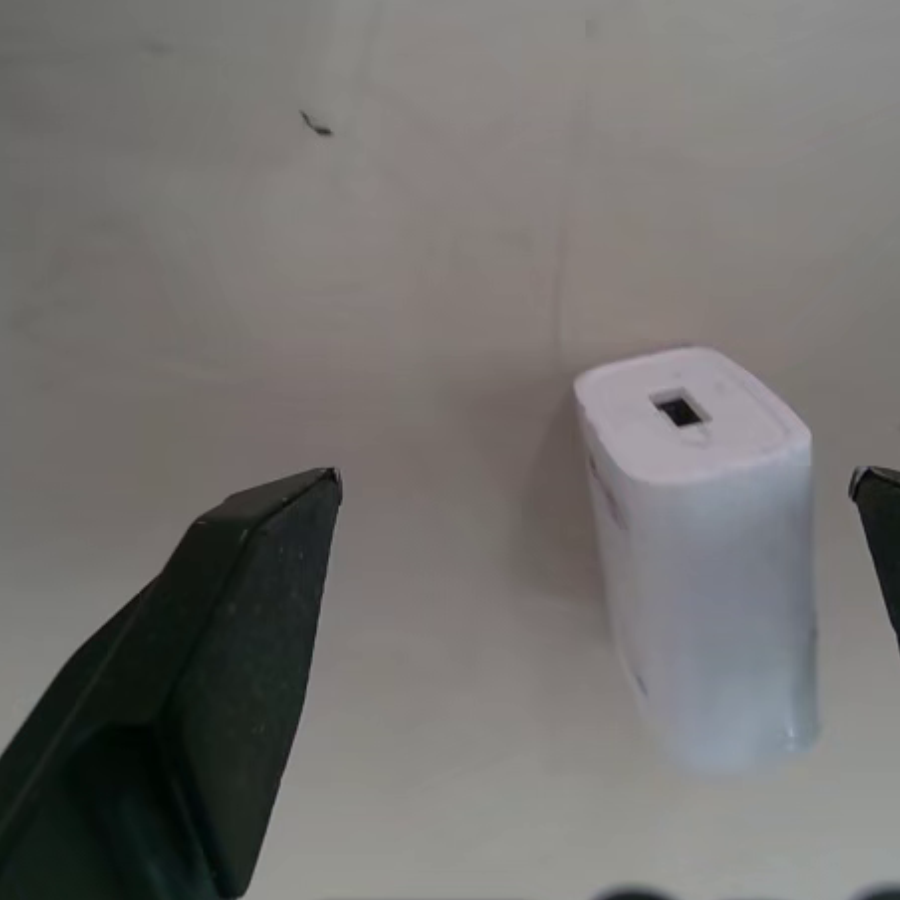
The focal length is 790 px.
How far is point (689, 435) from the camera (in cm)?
9.4
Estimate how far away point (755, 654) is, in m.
0.097
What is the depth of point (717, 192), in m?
0.104
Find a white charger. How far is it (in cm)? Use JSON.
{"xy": [699, 556], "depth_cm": 9.1}
